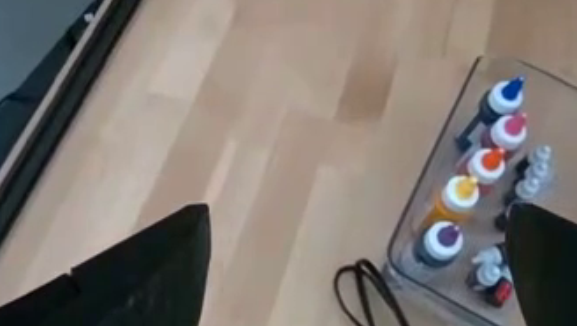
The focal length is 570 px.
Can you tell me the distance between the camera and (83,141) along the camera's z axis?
553 millimetres

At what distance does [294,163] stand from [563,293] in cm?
47.4

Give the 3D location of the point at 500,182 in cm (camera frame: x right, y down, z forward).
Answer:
(21.7, 1.9, 57.4)

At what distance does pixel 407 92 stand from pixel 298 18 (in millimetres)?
148

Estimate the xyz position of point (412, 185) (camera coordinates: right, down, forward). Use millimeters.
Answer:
(124, 22, 565)

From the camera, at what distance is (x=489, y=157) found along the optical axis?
1.527 ft

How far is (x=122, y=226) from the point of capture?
1.720ft

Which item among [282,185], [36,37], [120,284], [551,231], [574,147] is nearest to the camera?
[120,284]

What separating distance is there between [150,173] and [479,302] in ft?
1.077

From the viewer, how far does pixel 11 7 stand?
5.284 feet

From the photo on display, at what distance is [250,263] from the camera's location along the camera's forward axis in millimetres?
521

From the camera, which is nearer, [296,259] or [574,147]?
[296,259]

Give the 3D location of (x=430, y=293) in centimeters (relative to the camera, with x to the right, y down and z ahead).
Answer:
(13.0, 11.8, 52.1)

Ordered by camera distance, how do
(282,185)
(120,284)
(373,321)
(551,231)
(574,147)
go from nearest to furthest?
1. (120,284)
2. (551,231)
3. (373,321)
4. (282,185)
5. (574,147)

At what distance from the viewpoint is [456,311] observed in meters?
0.516

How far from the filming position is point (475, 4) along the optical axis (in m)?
0.666

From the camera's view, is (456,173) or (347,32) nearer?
(456,173)

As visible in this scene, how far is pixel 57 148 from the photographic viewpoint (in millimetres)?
548

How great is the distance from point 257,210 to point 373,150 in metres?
0.134

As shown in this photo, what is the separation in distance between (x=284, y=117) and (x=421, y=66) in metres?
0.169

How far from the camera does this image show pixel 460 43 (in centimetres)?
64.1

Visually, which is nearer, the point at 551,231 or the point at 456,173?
the point at 551,231

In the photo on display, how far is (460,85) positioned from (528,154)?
110 mm
